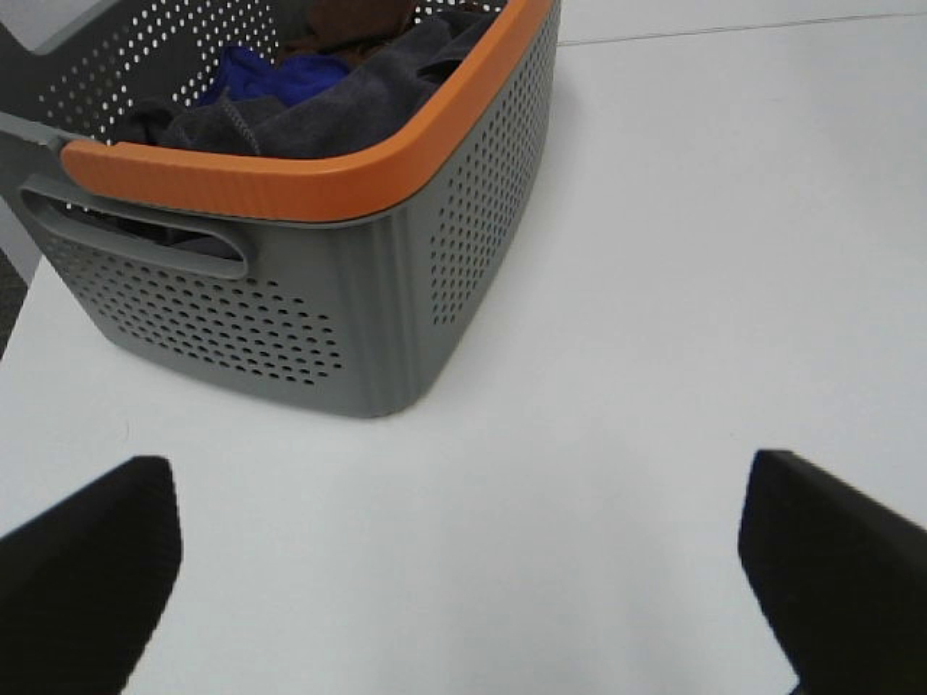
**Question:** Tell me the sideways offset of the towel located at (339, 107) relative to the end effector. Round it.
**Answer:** Left by 8 centimetres

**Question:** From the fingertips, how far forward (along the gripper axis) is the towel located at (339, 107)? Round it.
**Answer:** 42 centimetres

